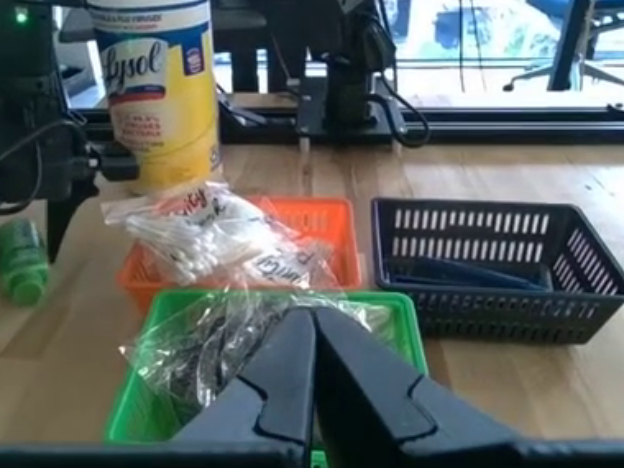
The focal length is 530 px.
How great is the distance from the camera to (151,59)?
448 mm

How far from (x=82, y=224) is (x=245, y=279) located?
0.246 m

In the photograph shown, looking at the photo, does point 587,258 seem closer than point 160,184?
Yes

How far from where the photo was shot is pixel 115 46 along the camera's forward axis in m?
0.442

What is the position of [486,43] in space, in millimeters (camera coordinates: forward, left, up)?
(3334, -1057, 1163)

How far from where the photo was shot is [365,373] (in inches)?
2.97

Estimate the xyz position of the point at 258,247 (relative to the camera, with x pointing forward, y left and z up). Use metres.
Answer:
(0.346, 0.035, -0.009)

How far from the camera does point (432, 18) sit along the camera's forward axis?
10.859ft

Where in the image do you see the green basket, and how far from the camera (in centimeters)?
(163, 385), 27.2 centimeters

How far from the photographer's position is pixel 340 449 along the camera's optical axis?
82 mm

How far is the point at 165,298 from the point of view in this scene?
1.027ft

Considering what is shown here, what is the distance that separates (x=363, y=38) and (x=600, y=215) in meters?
0.291

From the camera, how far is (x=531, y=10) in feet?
10.554

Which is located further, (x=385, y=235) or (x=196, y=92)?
(x=196, y=92)

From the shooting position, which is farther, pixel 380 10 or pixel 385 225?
pixel 380 10

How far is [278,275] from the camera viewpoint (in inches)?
13.04

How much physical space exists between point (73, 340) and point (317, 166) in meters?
0.325

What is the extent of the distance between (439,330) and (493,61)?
11.064 ft
